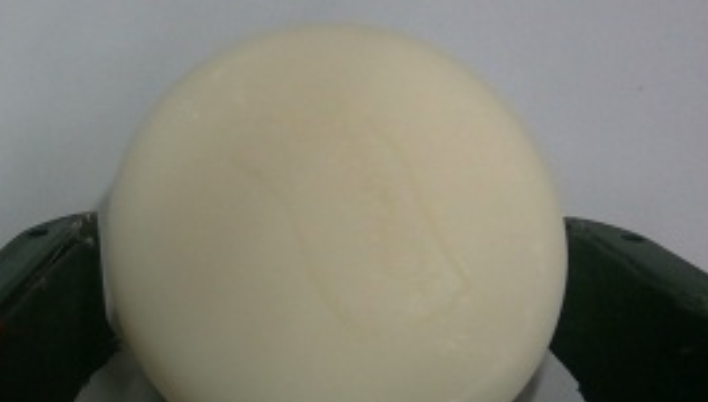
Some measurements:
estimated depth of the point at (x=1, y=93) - 113 millimetres
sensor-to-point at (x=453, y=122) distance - 85 millimetres
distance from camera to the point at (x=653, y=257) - 83 millimetres
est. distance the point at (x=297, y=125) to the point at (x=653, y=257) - 52 millimetres
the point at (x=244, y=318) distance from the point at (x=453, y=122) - 40 millimetres
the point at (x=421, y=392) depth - 72 millimetres
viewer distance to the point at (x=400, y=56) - 88 millimetres
